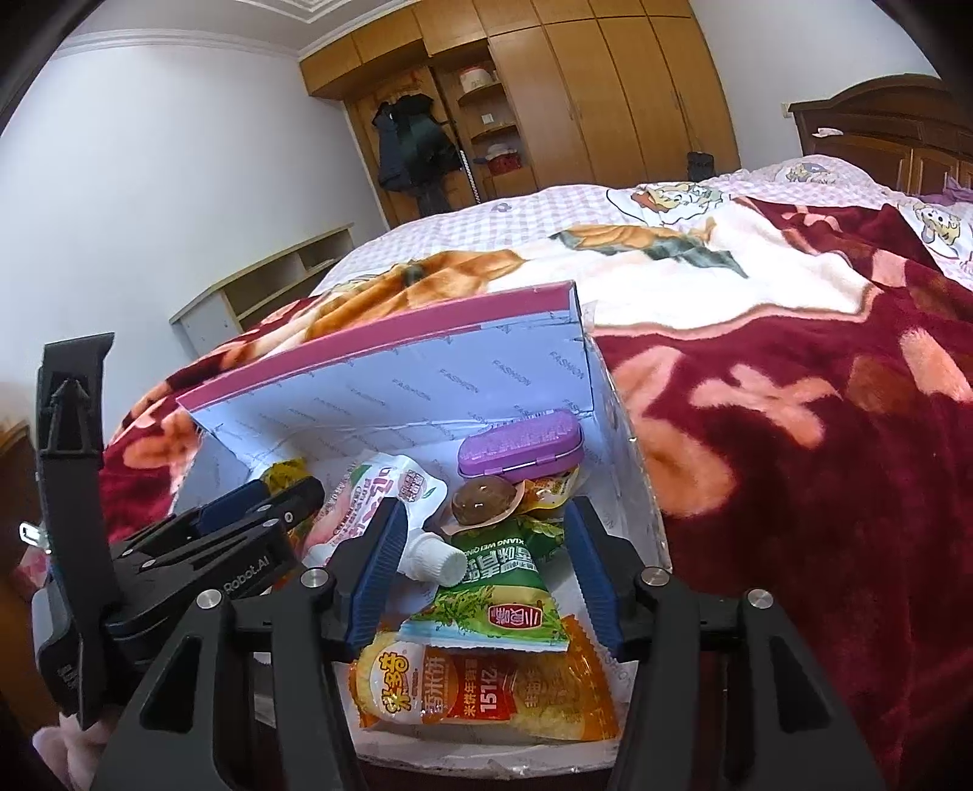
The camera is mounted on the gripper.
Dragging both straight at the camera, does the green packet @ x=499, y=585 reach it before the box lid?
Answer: Yes.
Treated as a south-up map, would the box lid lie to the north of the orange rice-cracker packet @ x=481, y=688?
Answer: No.
